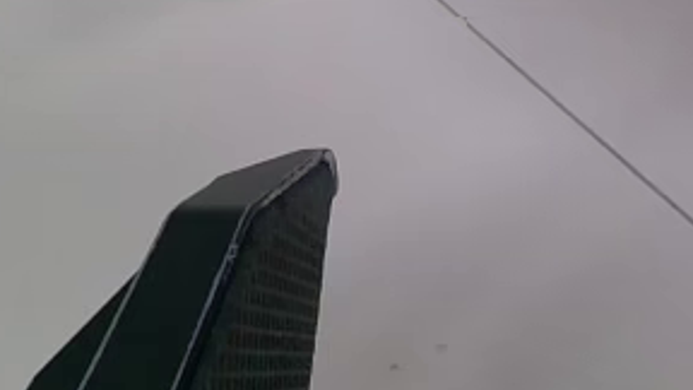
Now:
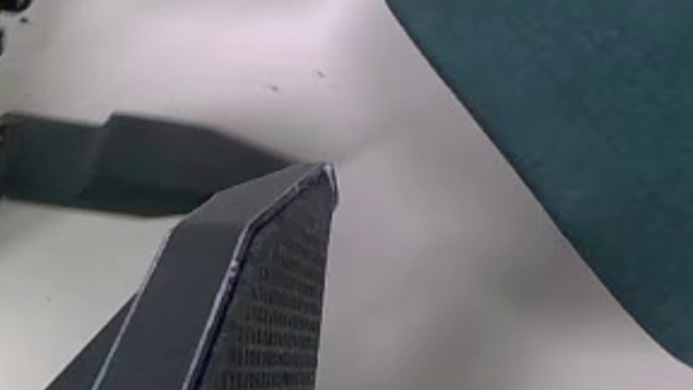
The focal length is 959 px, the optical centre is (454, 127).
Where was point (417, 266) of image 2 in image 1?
out of view
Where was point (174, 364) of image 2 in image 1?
on the gripper
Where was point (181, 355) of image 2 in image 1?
on the gripper
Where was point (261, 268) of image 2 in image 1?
on the gripper
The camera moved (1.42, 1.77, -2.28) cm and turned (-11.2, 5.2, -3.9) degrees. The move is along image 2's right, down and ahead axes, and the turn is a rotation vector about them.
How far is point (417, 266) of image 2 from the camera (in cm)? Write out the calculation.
Match in image 1: out of view, so can't triangulate
Depth by eye ≈ 26.4 cm
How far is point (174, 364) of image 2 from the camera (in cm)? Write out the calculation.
Match in image 1: it moves with the camera, so can't triangulate
Depth by eye ≈ 6.5 cm
